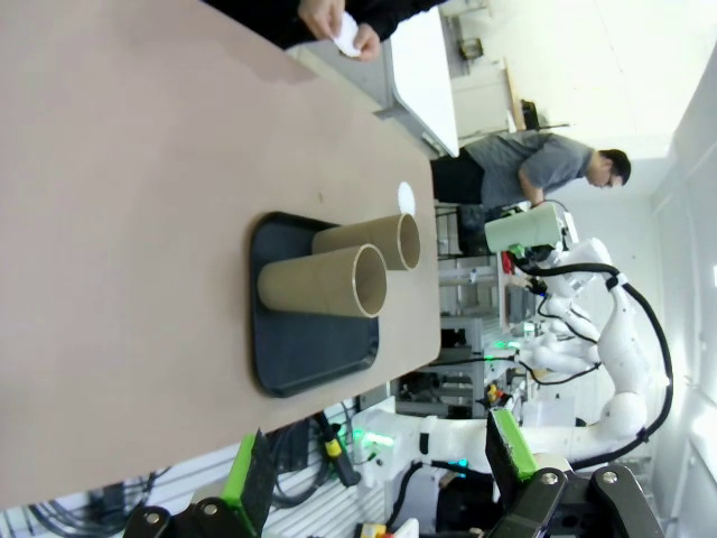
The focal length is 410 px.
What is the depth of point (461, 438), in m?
0.990
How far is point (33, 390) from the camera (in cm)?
26.8
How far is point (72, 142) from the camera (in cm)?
30.5
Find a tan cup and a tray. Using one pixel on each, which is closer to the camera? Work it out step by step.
Tan cup: at (340, 283), depth ~ 45.7 cm
Tray: at (303, 352), depth ~ 61.1 cm
Compare the depths: 45.7 < 61.1
Answer: tan cup
